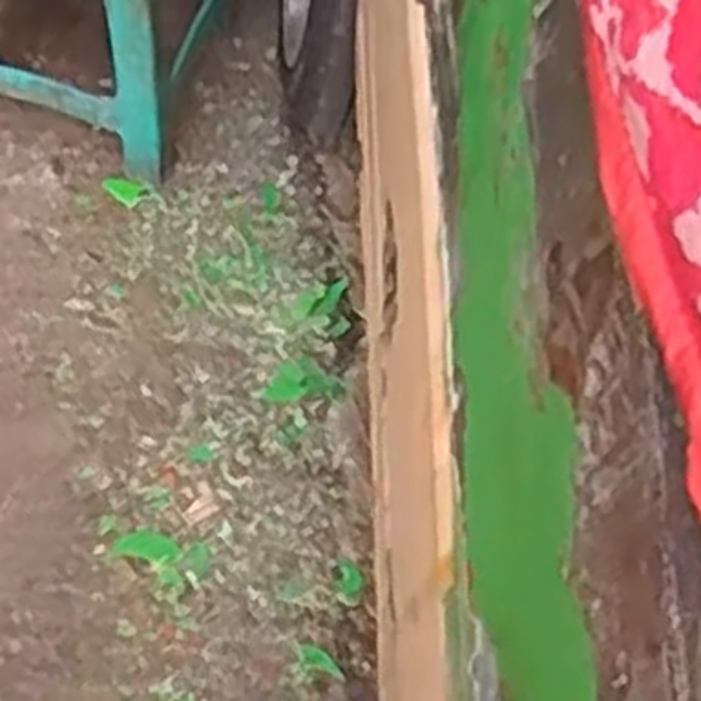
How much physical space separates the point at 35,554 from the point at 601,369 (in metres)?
0.942

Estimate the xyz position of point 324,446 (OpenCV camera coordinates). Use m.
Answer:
(-0.034, 0.115, 1.499)

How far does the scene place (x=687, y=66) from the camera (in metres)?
0.524

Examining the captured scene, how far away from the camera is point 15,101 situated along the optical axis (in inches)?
63.60

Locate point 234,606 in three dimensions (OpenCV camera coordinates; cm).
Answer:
(-13.1, 28.7, 138.4)

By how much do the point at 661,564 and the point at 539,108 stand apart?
0.294 metres

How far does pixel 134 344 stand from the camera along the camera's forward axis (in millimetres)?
1522

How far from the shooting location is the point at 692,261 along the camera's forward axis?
0.488m

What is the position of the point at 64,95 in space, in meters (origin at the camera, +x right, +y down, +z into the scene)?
(-0.368, -0.326, 1.595)

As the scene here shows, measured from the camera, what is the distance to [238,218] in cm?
164.6

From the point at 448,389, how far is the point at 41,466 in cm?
73.7

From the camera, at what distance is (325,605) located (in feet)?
4.618

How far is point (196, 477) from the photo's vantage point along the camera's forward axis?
144.8 cm

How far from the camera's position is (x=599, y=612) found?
555 millimetres

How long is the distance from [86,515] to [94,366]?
0.640ft

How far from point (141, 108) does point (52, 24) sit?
215mm

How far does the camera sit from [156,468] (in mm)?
1447
